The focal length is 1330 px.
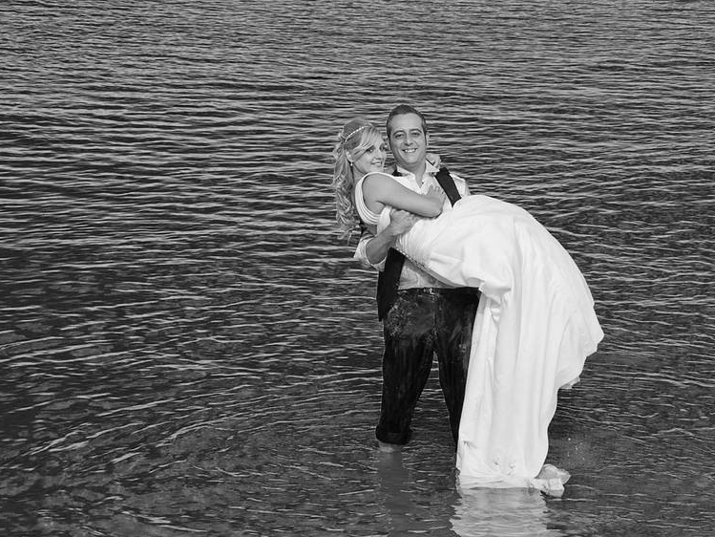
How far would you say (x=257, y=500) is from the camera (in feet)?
27.2

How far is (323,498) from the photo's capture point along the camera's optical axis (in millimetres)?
8333

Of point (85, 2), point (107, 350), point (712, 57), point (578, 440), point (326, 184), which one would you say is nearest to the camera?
point (578, 440)

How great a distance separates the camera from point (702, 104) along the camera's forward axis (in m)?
19.9

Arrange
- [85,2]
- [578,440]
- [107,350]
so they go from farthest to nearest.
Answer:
[85,2], [107,350], [578,440]

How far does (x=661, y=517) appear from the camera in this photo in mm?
8008

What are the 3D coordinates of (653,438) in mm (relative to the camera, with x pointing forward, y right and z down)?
(9150, 2047, 1172)

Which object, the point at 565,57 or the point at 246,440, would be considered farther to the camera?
the point at 565,57

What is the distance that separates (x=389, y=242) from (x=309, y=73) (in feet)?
49.8

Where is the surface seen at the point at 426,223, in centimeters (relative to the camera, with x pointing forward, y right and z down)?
(767, 40, -26)

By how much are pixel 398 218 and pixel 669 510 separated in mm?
2479

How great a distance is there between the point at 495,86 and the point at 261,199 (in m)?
7.24

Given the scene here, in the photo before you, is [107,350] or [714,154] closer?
[107,350]

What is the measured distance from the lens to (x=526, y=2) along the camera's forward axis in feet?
100

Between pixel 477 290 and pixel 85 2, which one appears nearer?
pixel 477 290

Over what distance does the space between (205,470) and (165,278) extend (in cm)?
424

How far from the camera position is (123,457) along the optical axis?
8883 mm

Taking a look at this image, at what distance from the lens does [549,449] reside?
8971 millimetres

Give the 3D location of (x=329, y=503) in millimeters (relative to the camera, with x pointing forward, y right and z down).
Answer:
(8277, -172, 1459)

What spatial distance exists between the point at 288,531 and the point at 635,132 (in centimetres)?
1178

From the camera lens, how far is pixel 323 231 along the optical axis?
14.2m

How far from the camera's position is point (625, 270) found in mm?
12792

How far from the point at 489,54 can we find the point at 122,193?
34.3ft
